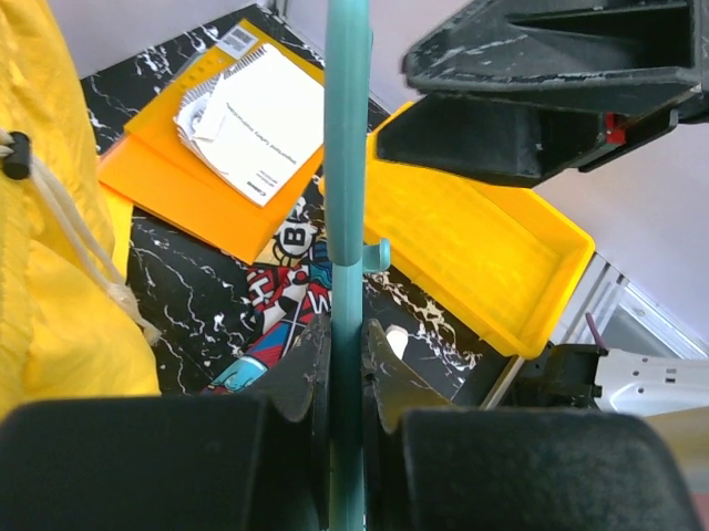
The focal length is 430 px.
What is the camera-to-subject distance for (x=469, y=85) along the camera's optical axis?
12.6 cm

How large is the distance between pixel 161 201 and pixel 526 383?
1.760 feet

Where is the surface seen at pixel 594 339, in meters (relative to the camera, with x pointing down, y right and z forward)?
(0.104, 0.356, 0.640)

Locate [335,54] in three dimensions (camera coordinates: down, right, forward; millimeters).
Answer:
(-48, -5, 95)

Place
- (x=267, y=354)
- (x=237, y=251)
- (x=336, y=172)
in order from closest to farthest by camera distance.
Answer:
1. (x=336, y=172)
2. (x=267, y=354)
3. (x=237, y=251)

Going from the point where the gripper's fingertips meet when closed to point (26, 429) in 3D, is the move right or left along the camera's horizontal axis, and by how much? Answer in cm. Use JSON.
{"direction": "left", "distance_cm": 2.3}

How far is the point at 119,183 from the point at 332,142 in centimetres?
54.4

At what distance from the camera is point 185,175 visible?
587 mm

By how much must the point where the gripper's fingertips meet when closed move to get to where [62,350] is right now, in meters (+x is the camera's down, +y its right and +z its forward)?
(0.011, -0.107, 0.009)

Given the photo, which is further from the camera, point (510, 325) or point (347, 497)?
point (510, 325)

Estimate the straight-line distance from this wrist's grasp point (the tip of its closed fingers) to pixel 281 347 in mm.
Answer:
367

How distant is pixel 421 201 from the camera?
68.7 cm

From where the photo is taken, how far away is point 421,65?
0.13 metres

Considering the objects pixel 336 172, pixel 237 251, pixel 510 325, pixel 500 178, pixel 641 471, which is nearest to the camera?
pixel 641 471

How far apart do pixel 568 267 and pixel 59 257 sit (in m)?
0.65

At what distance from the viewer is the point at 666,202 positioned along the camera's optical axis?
2.003 feet

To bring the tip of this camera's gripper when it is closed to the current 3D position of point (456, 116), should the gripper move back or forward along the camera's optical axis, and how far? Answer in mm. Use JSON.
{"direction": "forward", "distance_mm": 41}

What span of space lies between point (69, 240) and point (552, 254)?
67.7 centimetres

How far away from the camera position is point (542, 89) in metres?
0.13

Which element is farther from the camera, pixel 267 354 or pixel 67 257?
pixel 267 354

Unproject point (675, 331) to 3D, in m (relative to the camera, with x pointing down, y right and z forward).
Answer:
(0.103, 0.530, 0.709)

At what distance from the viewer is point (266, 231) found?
0.59 m

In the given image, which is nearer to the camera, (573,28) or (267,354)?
(573,28)

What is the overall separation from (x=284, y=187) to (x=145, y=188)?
0.604 ft

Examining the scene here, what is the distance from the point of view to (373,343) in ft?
0.38

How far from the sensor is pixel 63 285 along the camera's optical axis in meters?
0.18

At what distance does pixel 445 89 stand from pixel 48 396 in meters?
0.17
